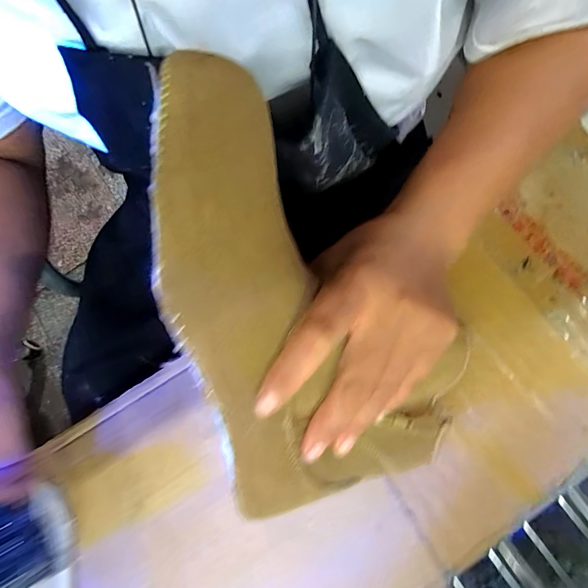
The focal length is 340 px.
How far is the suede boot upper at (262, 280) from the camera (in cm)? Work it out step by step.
Edge pixels: (197, 52), (368, 478)
Actual size: about 23.0 cm
Apparent size = sqrt((368 - 197)^2 + (478 - 52)^2) = 459 px
Depth = focal length * actual size / apparent size = 340 * 23.0 / 459 = 17.0 cm
